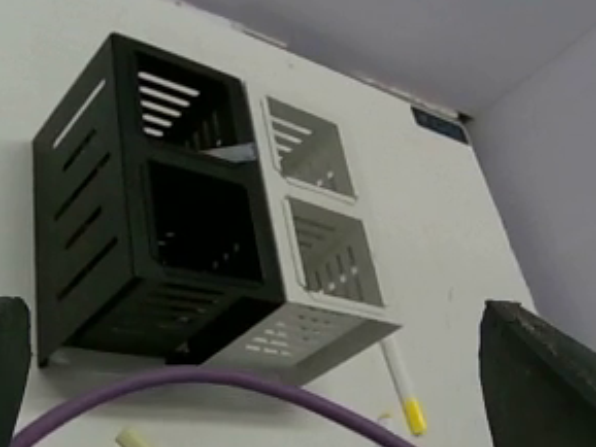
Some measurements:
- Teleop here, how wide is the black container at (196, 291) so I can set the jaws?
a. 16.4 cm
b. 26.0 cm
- a.
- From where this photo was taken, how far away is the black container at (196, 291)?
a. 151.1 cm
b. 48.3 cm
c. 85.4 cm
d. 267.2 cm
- b.
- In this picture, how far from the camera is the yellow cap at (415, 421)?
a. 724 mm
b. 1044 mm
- a.
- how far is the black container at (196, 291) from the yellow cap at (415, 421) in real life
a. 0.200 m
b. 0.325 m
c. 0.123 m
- b.
